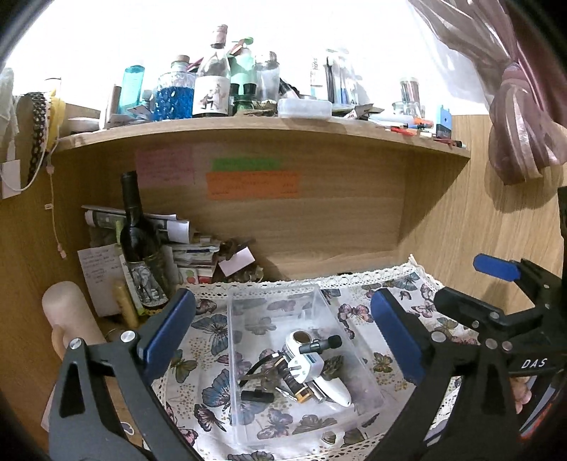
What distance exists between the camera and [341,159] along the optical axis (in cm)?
49.5

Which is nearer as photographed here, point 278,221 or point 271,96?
point 271,96

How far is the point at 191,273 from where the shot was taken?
388 mm

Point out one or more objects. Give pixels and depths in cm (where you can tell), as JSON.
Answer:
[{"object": "pale cylinder", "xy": [67, 312]}, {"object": "white tape roll", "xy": [296, 342]}, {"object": "clear plastic bin", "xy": [248, 355]}, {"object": "small black stick", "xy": [257, 395], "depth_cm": 22.9}, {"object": "dark wine bottle", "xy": [136, 245], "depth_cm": 28.0}, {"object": "wooden shelf", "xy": [248, 128], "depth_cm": 23.7}]

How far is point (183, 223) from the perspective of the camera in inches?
13.93

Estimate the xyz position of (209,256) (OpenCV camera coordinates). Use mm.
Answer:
(-137, 51, 385)

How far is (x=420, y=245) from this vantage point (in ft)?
1.638

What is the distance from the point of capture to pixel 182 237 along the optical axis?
0.364m

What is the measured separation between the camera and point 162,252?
0.324 meters

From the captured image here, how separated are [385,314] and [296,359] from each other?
0.705 feet

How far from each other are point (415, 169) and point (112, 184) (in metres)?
0.780

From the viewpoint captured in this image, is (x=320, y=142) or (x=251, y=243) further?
(x=251, y=243)

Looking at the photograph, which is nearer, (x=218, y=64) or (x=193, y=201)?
(x=218, y=64)

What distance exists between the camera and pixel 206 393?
8.86 inches

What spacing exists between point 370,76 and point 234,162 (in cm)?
43.7

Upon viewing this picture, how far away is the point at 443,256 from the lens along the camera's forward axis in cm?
41.8

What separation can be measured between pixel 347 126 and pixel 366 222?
358 mm

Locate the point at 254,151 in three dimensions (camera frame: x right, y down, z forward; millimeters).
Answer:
(-64, -167, 452)
